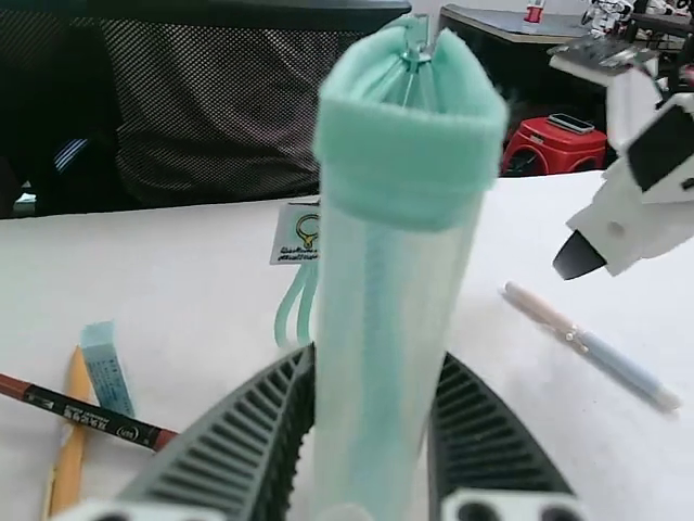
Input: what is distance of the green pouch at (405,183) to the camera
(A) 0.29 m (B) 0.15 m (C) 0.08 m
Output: C
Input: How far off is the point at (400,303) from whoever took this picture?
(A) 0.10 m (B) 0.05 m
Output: A
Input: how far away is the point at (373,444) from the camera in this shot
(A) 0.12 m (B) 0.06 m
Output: A
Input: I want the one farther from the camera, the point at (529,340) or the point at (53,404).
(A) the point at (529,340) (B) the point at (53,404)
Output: A
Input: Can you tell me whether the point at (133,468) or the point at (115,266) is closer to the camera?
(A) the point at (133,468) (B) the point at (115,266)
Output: A
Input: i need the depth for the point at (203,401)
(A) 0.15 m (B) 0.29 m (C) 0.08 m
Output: B
